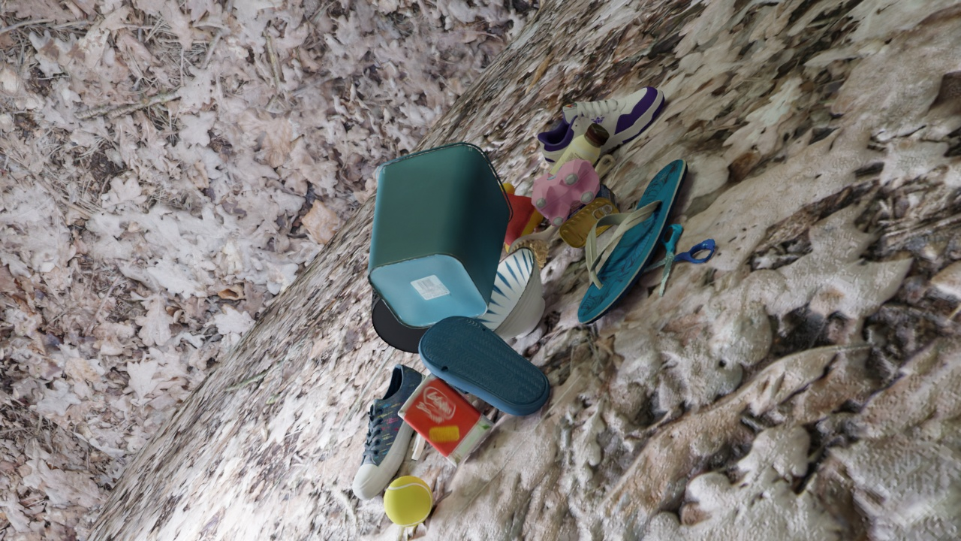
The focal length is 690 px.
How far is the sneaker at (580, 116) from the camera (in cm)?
126.2
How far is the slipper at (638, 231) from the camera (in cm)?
95.1
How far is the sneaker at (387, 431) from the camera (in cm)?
112.5
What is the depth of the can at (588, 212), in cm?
110.3
